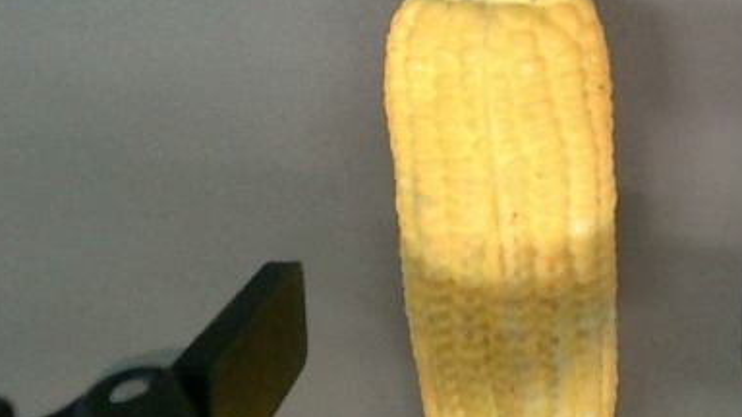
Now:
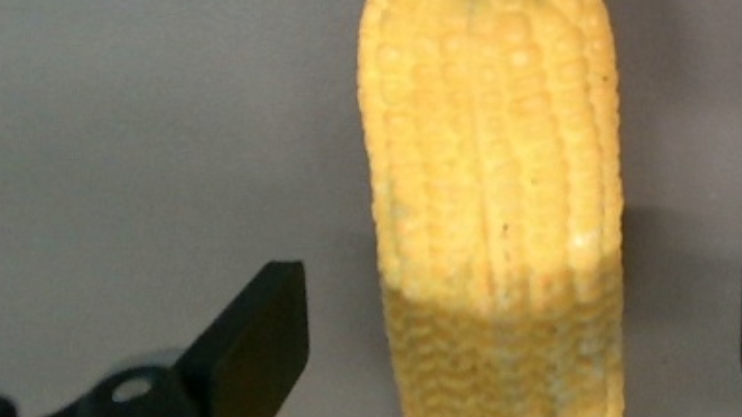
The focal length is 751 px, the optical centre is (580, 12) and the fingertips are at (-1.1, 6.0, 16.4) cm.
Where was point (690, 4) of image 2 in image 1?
[677, 23]
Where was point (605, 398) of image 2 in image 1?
[601, 370]
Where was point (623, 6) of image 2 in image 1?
[617, 24]
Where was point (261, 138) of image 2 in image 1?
[291, 140]
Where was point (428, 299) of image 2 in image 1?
[446, 278]
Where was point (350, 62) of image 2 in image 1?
[375, 73]
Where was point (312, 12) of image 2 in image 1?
[339, 28]
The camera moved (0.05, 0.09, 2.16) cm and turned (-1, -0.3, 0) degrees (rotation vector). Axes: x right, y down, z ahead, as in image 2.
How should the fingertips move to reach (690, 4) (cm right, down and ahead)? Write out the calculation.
Match in image 1: (677, 23)
Lens distortion: small
Corrected for the turn = (677, 23) rotated by (1, 0.3, 0) degrees = (681, 10)
Parallax in x = 681 - 690 = -9 px, too small to triangulate
Estimated depth ~ 17.0 cm
Right of the camera = (x - centre x) * depth / focal length = (690 - 580) * 17.0 / 751 = 2.5 cm
Down from the camera = (y - centre y) * depth / focal length = (4 - 12) * 17.0 / 751 = -0.2 cm
Offset = (right, down, depth) - fingertips = (2.5, -0.2, 17.0) - (-1.1, 6.0, 16.4) = (3.6, -6.2, 0.6) cm
Between the fingers? no
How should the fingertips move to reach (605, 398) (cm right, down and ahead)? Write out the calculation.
Match in image 1: (601, 370)
Lens distortion: small
Corrected for the turn = (601, 370) rotated by (1, 0.3, 0) degrees = (605, 354)
Parallax in y = 354 - 398 = -44 px
Pixels from centre = 354 - 12 = 342 px
Depth = (focal length * move down - pixels from centre * move ahead) / parallax = (751 * 0.09 - 342 * 2.16) / (-44) = (67.59 - 738.72) / (-44) = -671.13 / (-44) = 15.3 cm
Right of the camera = (x - centre x) * depth / focal length = (605 - 580) * 15.3 / 751 = 0.5 cm
Down from the camera = (y - centre y) * depth / focal length = (398 - 12) * 15.3 / 751 = 7.9 cm
Offset = (right, down, depth) - fingertips = (0.5, 7.9, 15.3) - (-1.1, 6.0, 16.4) = (1.6, 1.9, -1.1) cm
Between the fingers? maybe
